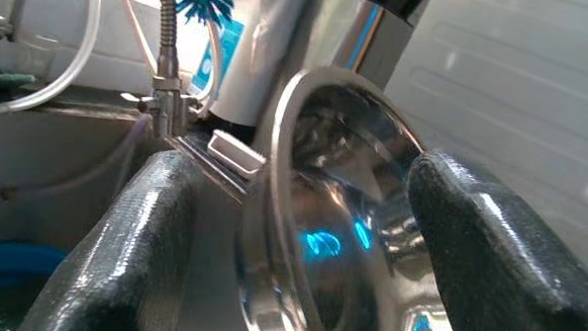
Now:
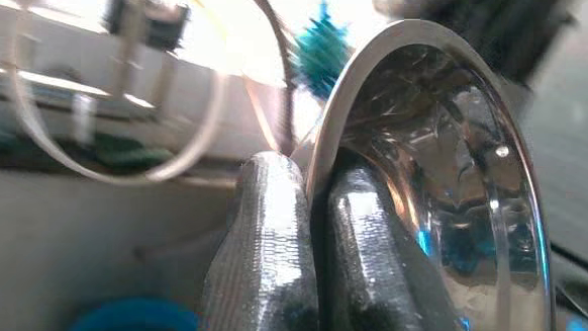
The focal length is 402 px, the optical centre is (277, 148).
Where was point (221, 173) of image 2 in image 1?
[102, 106]
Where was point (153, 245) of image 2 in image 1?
[21, 184]
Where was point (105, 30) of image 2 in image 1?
out of view
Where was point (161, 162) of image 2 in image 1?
[25, 89]
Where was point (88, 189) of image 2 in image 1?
out of view
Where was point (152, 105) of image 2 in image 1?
[7, 20]
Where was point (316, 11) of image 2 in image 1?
out of view
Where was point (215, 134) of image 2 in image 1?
[88, 59]
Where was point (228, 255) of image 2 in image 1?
on the gripper
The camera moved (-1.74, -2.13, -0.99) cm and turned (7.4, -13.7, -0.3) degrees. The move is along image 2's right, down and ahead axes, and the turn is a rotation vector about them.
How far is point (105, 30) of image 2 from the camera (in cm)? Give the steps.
Match in image 1: out of view, so can't triangulate
Depth by eye ~ 42.3 cm
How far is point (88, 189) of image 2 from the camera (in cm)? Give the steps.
Match in image 1: out of view, so can't triangulate
Depth by eye ~ 41.4 cm
